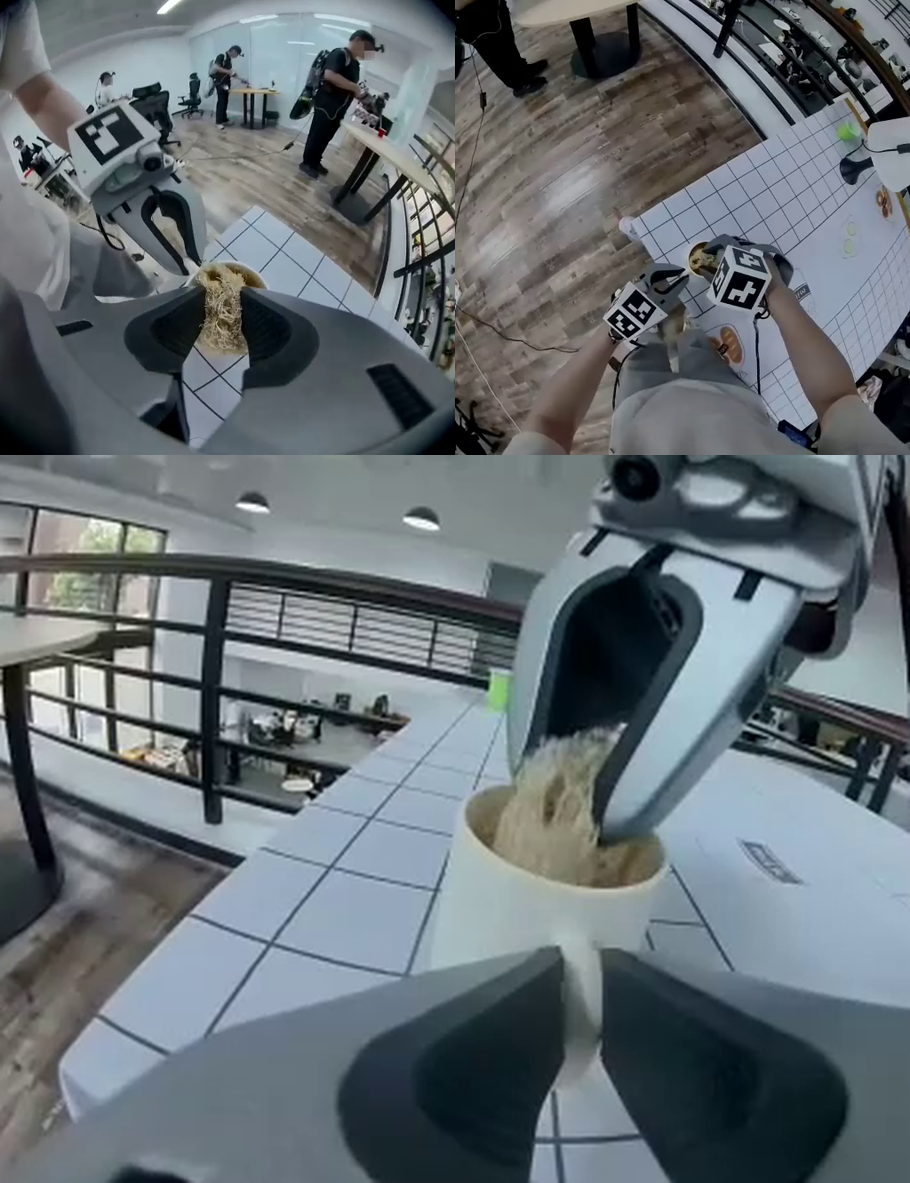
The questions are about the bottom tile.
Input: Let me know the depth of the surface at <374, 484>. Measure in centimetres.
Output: 511.9 centimetres.
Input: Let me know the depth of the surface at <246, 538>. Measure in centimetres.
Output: 576.0 centimetres.
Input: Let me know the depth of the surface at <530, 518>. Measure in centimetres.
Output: 521.8 centimetres.
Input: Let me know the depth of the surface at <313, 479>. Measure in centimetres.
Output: 509.8 centimetres.
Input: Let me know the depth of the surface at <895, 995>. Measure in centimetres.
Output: 15.5 centimetres.
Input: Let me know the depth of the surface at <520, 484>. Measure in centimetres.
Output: 490.5 centimetres.
